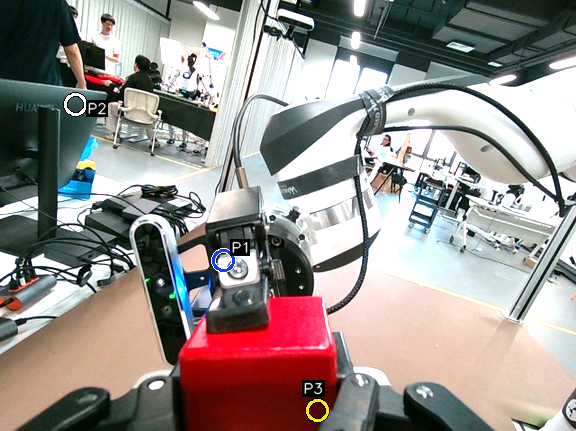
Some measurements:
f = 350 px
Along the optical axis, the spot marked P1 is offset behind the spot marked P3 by 3.7 centimetres.
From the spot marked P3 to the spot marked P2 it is 110.4 centimetres.
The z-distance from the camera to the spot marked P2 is 95.6 centimetres.
